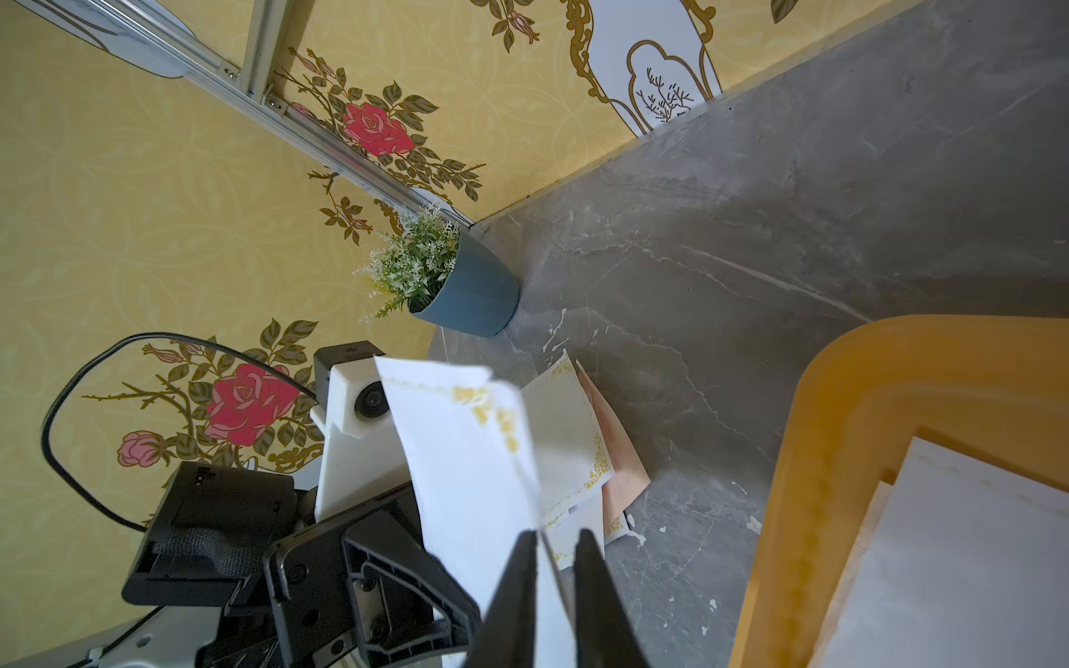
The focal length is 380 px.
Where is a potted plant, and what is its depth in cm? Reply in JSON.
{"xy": [436, 272], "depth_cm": 48.7}
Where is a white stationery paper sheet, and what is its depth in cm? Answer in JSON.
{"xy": [959, 597], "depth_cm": 18.1}
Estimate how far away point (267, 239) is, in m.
0.630
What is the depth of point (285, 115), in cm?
64.3
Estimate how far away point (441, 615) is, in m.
0.163
